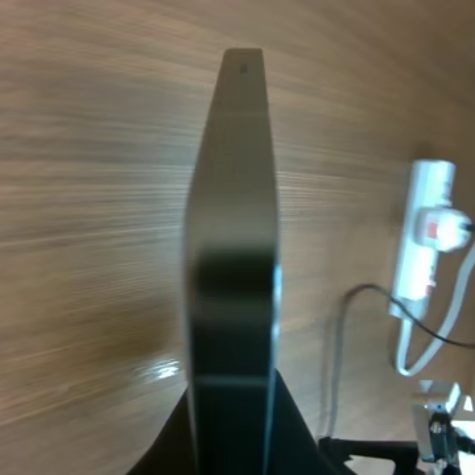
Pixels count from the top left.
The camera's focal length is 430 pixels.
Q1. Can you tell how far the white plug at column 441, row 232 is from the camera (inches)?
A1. Estimated at 19.6 inches.

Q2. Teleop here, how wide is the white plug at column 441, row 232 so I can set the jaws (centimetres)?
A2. Around 6.1 centimetres across.

